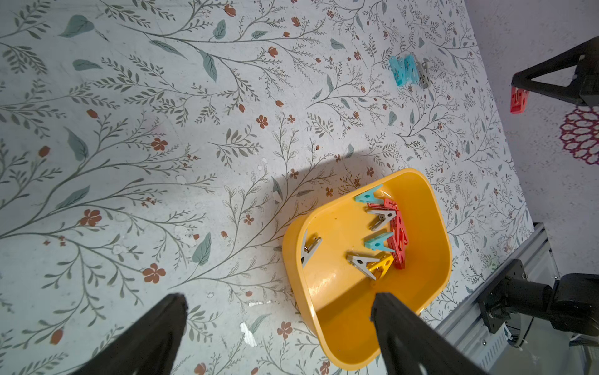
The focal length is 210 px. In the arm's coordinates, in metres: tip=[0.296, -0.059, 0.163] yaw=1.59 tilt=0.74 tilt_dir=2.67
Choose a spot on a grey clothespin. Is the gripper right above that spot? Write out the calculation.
Grey clothespin: at (309, 250)
Going straight down, the gripper lands at: (232, 254)
Error right in the image ≈ 0.098 m
Error up in the image ≈ 0.000 m
Image right, in the arm's axes = (cos(yaw), sin(yaw)) = (cos(1.59), sin(1.59)) = (-0.019, 1.000)
Image up, in the arm's axes = (-sin(yaw), cos(yaw)) = (-1.000, -0.019)
Move = error right * image right + error up * image up = 0.098 * (-0.019, 1.000) + 0.000 * (-1.000, -0.019) = (-0.002, 0.098) m
New position = tip + move = (0.296, -0.059) + (-0.002, 0.098) = (0.294, 0.039) m
Distance to move = sqrt((-0.002)^2 + 0.098^2) = 0.098 m
Lined up (within 0.02 m)? 0.098 >= 0.02, so no
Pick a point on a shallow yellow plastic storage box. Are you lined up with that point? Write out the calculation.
Shallow yellow plastic storage box: at (333, 291)
Going straight down, the gripper lands at: (232, 254)
Error right in the image ≈ 0.138 m
Error up in the image ≈ -0.052 m
Image right, in the arm's axes = (cos(yaw), sin(yaw)) = (cos(1.59), sin(1.59)) = (-0.019, 1.000)
Image up, in the arm's axes = (-sin(yaw), cos(yaw)) = (-1.000, -0.019)
Move = error right * image right + error up * image up = 0.138 * (-0.019, 1.000) + (-0.052) * (-1.000, -0.019) = (0.049, 0.139) m
New position = tip + move = (0.296, -0.059) + (0.049, 0.139) = (0.345, 0.080) m
Distance to move = sqrt(0.049^2 + 0.139^2) = 0.147 m
Lined up (within 0.02 m)? 0.147 >= 0.02, so no
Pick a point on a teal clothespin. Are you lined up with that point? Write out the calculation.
Teal clothespin: at (369, 199)
Going straight down, the gripper lands at: (232, 254)
Error right in the image ≈ 0.211 m
Error up in the image ≈ 0.068 m
Image right, in the arm's axes = (cos(yaw), sin(yaw)) = (cos(1.59), sin(1.59)) = (-0.019, 1.000)
Image up, in the arm's axes = (-sin(yaw), cos(yaw)) = (-1.000, -0.019)
Move = error right * image right + error up * image up = 0.211 * (-0.019, 1.000) + 0.068 * (-1.000, -0.019) = (-0.072, 0.210) m
New position = tip + move = (0.296, -0.059) + (-0.072, 0.210) = (0.224, 0.151) m
Distance to move = sqrt((-0.072)^2 + 0.210^2) = 0.222 m
Lined up (within 0.02 m)? 0.222 >= 0.02, so no
